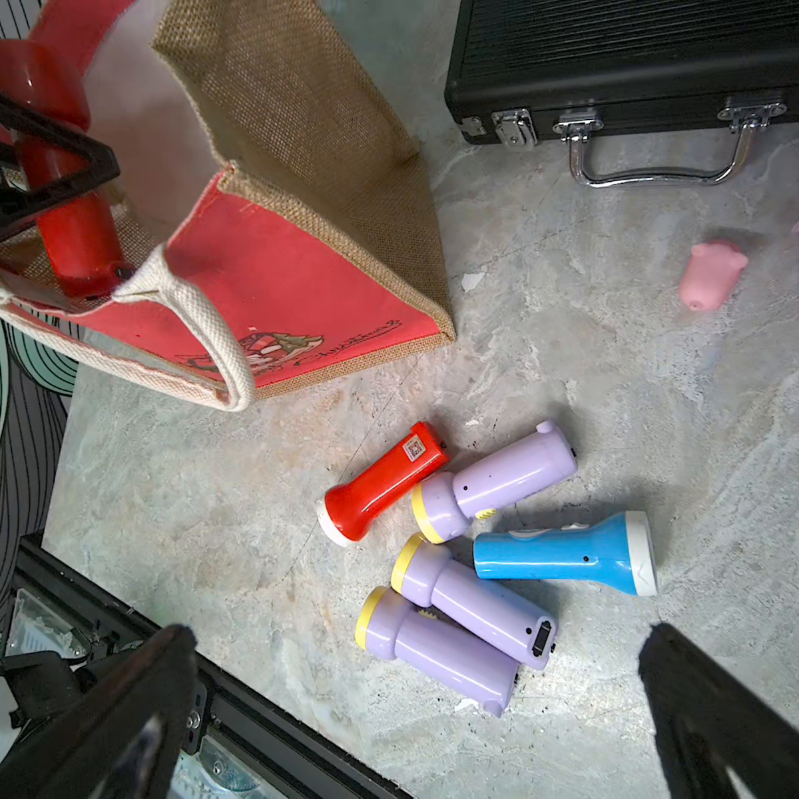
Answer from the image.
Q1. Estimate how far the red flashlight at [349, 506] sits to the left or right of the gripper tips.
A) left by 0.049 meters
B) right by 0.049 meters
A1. A)

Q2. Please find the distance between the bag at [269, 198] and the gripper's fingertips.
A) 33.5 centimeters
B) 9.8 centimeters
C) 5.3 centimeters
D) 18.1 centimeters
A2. D)

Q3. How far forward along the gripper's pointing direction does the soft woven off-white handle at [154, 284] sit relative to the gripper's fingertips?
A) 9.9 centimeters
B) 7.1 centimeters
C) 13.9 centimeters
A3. C)

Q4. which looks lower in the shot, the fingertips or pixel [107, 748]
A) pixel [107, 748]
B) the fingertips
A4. A)

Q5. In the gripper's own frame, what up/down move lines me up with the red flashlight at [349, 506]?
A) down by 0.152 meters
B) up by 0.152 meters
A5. A)

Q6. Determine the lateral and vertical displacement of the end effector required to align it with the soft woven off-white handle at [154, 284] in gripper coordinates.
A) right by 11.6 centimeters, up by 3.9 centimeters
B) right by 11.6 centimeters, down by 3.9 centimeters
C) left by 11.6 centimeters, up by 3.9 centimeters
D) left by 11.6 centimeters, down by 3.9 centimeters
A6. C)

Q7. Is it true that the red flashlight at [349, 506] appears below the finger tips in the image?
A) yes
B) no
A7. B)

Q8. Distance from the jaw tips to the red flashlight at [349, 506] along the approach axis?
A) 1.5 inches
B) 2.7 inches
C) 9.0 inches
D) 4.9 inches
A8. C)

